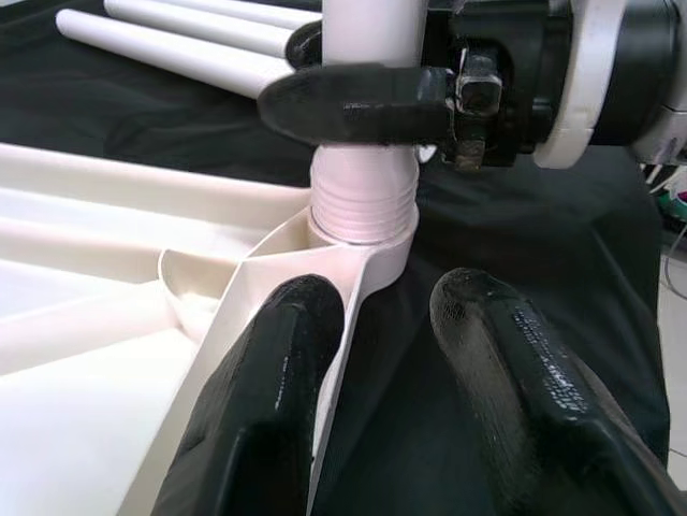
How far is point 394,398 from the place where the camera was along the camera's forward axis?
161 mm

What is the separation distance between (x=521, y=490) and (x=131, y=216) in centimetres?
22.1

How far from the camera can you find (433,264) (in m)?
0.211

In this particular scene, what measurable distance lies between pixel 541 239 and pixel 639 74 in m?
0.113

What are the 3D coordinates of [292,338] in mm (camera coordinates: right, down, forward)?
(-9, 13, 71)

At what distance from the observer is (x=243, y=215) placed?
0.222m

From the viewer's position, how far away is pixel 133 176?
22.1 centimetres

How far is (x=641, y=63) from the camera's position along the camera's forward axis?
122mm

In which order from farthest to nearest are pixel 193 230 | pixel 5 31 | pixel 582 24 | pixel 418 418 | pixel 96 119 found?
pixel 5 31 > pixel 96 119 > pixel 193 230 > pixel 418 418 > pixel 582 24

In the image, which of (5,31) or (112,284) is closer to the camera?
(112,284)

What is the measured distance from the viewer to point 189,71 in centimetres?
32.5

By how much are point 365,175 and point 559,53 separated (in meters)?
0.073

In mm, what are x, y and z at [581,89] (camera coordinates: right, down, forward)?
(68, -48, 125)

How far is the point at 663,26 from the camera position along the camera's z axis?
12.0cm

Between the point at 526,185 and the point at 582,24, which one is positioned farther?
the point at 526,185

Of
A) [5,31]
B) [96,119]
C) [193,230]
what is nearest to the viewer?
[193,230]

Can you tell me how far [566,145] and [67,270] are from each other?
211 millimetres

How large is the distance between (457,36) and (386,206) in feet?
0.221

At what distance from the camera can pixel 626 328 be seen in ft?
0.614

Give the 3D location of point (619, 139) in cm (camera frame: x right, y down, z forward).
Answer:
(8.8, -3.8, 14.0)

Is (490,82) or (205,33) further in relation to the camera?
(205,33)

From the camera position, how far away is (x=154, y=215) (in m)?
0.229

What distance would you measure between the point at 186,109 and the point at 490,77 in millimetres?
239
